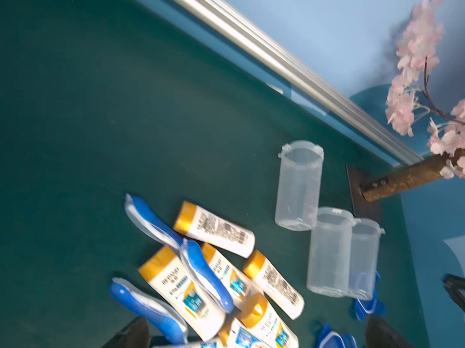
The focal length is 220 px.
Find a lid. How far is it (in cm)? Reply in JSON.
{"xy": [255, 262], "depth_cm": 32.9}
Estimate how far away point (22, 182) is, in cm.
22.2
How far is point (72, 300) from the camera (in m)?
0.221
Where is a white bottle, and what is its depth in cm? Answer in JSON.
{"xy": [163, 271], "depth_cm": 25.5}
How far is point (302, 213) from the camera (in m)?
0.363
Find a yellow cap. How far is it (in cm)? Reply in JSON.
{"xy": [189, 208], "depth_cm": 28.9}
